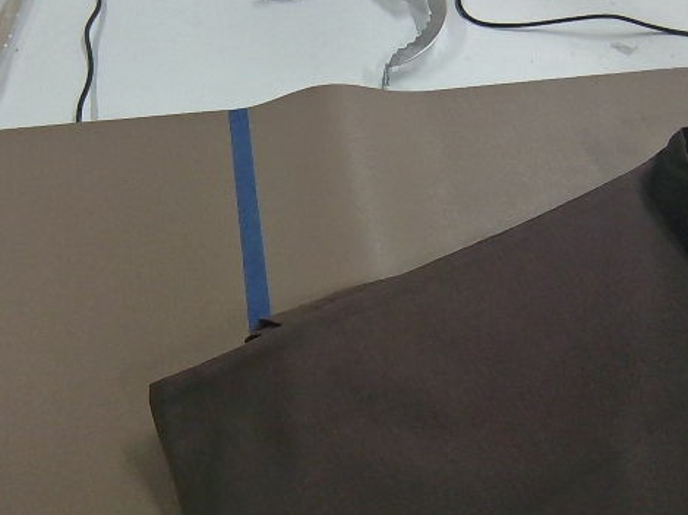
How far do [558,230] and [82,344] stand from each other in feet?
0.727

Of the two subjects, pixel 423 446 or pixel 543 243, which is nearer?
pixel 423 446

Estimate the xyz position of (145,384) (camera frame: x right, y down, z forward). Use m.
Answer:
(-0.082, 0.052, 0.282)

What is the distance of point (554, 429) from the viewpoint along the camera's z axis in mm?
274

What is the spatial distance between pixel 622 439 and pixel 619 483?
18mm

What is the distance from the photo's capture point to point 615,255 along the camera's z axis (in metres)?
0.322

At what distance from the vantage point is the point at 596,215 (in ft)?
1.081

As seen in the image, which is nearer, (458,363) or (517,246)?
(458,363)

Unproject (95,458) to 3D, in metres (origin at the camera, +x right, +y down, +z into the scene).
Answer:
(-0.097, 0.079, 0.266)

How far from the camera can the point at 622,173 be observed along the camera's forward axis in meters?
0.352

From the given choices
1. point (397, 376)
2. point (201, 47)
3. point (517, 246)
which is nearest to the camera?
point (397, 376)

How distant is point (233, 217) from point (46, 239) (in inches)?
3.42

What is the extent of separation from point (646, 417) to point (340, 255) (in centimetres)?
14.7

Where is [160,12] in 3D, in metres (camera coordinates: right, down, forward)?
(-0.150, -0.200, 0.548)

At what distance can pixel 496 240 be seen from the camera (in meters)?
0.320

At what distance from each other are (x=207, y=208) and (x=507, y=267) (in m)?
0.144

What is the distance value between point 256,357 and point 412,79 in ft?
1.042

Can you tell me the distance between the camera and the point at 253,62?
20.64 inches

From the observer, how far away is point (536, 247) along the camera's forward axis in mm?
320

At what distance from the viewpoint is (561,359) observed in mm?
292

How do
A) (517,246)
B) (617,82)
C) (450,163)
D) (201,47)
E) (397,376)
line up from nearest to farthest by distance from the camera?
(397,376)
(517,246)
(450,163)
(617,82)
(201,47)

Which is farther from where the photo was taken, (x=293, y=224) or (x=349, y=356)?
(x=293, y=224)

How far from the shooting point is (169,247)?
12.40 inches
